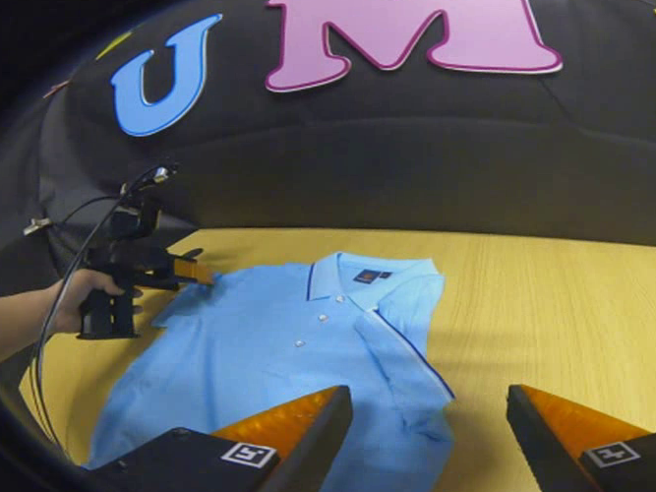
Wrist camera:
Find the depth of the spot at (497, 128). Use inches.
Around 13.2 inches.
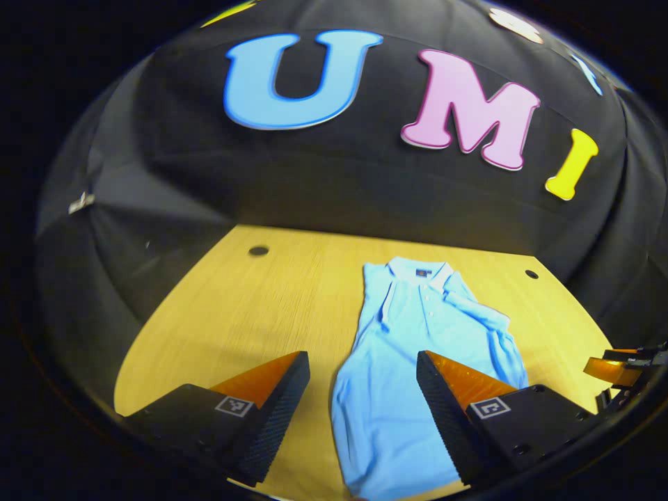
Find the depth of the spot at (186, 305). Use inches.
Around 13.8 inches.
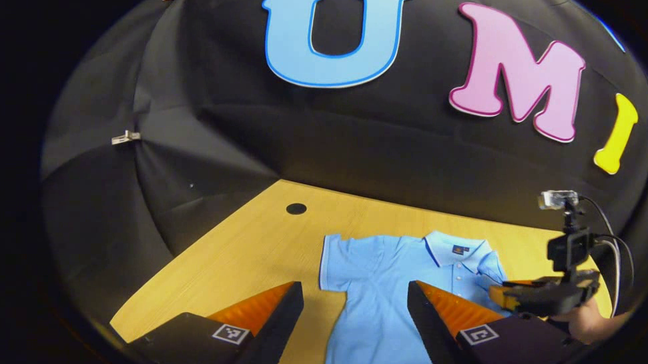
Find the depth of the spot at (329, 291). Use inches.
Around 12.4 inches.
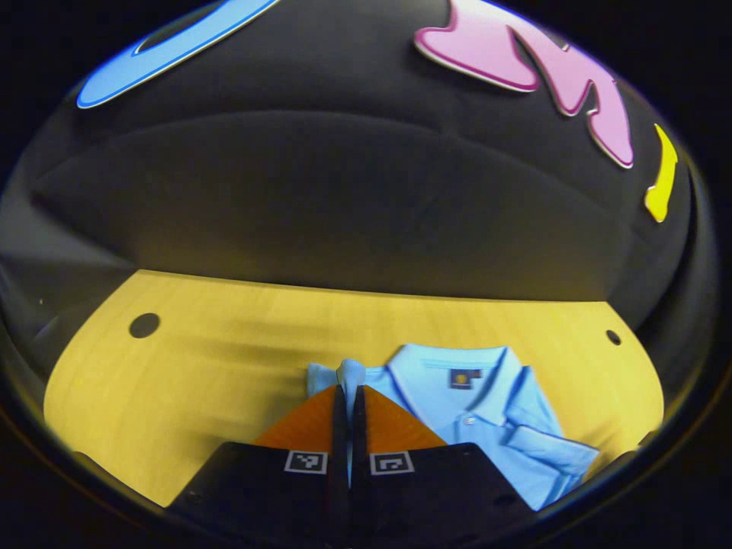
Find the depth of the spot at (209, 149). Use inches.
Around 6.2 inches.
